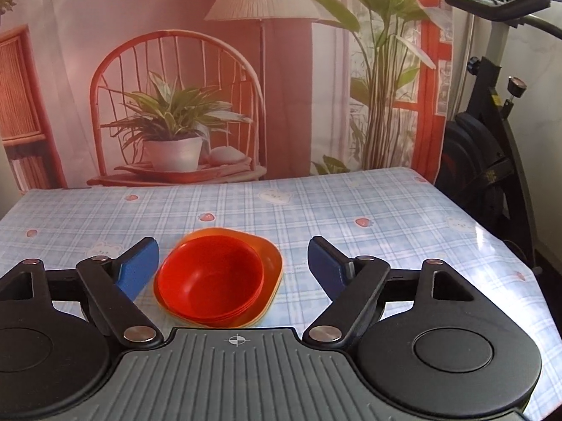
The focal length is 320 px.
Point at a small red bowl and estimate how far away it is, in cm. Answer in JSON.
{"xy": [209, 279], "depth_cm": 37.7}
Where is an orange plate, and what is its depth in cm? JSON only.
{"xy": [274, 270], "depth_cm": 37.4}
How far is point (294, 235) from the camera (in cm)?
48.6
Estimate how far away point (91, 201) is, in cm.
62.8
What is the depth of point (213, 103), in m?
0.698
